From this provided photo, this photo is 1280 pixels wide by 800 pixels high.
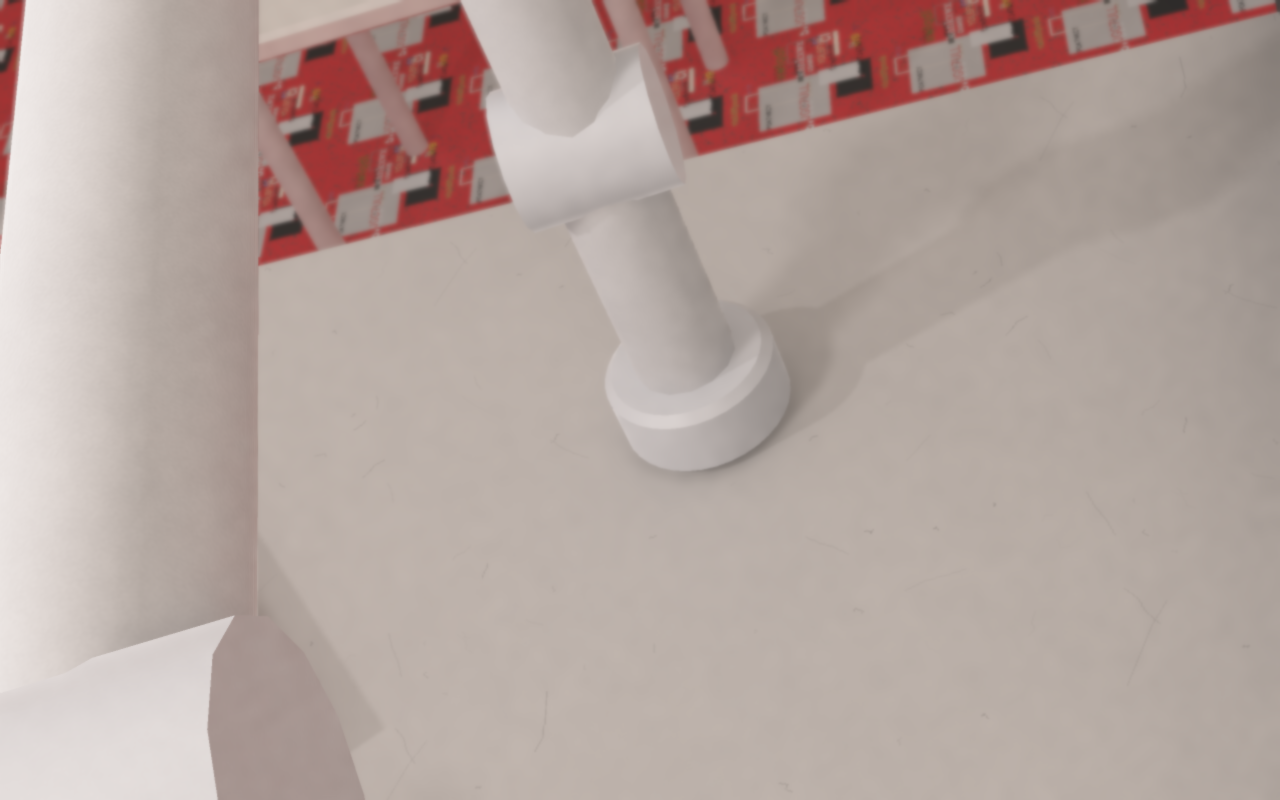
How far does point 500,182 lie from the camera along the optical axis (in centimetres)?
263.6

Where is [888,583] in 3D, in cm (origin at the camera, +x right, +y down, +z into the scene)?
(9.7, 7.2, 88.4)

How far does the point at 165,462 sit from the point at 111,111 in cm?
7.6

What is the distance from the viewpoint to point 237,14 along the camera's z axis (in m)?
0.422

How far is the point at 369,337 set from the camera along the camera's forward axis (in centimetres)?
109.2

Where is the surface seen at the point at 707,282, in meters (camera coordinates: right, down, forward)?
(0.028, -0.048, 0.927)

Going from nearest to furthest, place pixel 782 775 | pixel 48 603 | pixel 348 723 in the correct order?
pixel 48 603 → pixel 782 775 → pixel 348 723

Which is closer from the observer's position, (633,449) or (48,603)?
(48,603)

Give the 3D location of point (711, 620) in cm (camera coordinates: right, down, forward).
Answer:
(2.8, 8.8, 90.0)

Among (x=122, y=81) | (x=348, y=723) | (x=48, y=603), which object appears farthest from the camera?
(x=348, y=723)

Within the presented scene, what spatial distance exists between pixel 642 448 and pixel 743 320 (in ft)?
0.227

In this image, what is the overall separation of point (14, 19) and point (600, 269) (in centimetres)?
259.7

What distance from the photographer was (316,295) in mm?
1129

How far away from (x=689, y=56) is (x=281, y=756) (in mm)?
2414

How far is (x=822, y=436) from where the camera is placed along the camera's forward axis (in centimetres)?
94.9

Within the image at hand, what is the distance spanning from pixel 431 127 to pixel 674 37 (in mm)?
316

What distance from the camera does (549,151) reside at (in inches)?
33.41

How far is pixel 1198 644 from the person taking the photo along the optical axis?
81.8cm

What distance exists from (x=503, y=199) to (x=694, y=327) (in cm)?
171.0

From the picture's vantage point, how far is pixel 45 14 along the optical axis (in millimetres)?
412

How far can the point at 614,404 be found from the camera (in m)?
0.956
